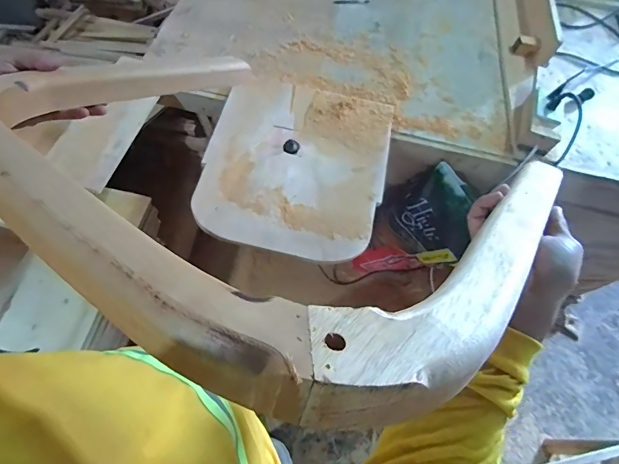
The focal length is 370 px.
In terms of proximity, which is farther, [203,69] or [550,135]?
[550,135]

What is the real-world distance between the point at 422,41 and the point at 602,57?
1.865ft

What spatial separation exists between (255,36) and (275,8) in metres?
0.143

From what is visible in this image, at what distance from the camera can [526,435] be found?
147.7cm

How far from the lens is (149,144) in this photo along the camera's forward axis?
1.504 metres

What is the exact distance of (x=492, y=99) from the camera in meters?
1.164

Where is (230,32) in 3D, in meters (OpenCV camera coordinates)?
(-0.261, -0.652, 1.204)

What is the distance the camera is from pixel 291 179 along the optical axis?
96.2 cm

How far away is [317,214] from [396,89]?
1.676 ft

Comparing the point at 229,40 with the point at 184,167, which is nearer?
the point at 229,40

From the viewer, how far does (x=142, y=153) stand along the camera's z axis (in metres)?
1.500

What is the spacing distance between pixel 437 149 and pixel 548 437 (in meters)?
1.148

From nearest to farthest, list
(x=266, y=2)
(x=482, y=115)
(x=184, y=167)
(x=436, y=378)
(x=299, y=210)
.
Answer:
(x=436, y=378) → (x=299, y=210) → (x=482, y=115) → (x=266, y=2) → (x=184, y=167)

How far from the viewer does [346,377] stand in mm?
179

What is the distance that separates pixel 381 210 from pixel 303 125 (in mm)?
491

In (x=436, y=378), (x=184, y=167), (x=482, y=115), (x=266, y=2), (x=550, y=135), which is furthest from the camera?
(x=184, y=167)

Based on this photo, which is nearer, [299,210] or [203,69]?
[203,69]

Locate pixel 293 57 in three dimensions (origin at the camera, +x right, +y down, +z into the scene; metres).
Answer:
(-0.054, -0.549, 1.178)

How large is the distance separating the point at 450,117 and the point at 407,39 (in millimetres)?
356

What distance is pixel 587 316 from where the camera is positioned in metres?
1.680

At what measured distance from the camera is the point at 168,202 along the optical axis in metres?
1.556

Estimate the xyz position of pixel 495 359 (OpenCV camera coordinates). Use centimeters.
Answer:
(16.3, 11.3, 35.1)

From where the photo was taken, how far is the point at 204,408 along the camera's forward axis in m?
0.357
